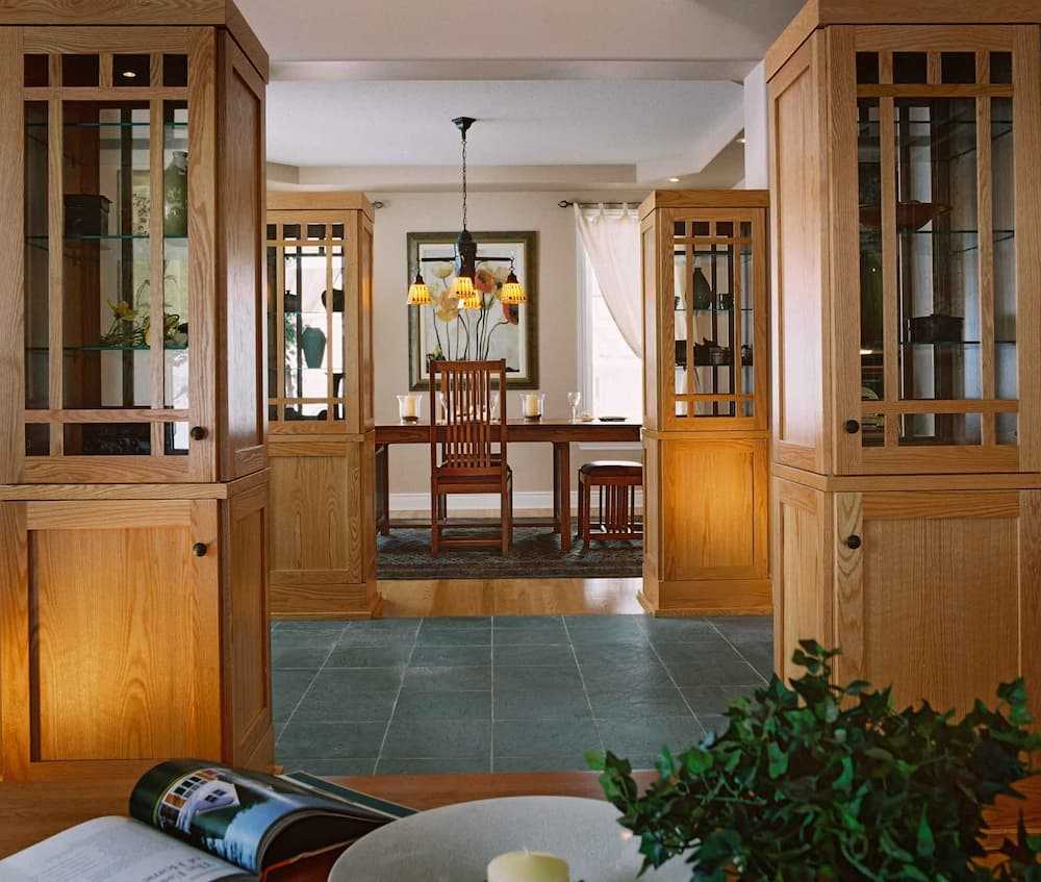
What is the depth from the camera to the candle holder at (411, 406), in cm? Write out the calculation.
Opposite edges: (409, 392), (409, 424)
Actual size across the view: about 22.0 cm
Size in the image = 424 - 392 = 32 px
Focal length: about 990 px
Distance = focal length * actual size / size in the image = 990 * 22.0 / 32 = 680.6 cm
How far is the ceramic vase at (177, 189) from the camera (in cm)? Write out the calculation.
Opposite edges: (176, 151), (175, 237)
Actual size across the view: about 20.5 cm
Size in the image = sqrt((176 - 175)^2 + (237 - 151)^2) = 86 px
Distance = focal length * actual size / size in the image = 990 * 20.5 / 86 = 236.0 cm
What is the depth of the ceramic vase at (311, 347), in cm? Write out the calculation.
Opposite edges: (313, 326), (311, 369)
Actual size across the view: about 19.8 cm
Size in the image = sqrt((313 - 311)^2 + (369 - 326)^2) = 43 px
Distance = focal length * actual size / size in the image = 990 * 19.8 / 43 = 455.9 cm
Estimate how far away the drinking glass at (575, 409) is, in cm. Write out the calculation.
Opposite edges: (574, 391), (574, 422)
Actual size across the view: about 22.7 cm
Size in the image = 422 - 391 = 31 px
Distance = focal length * actual size / size in the image = 990 * 22.7 / 31 = 724.9 cm
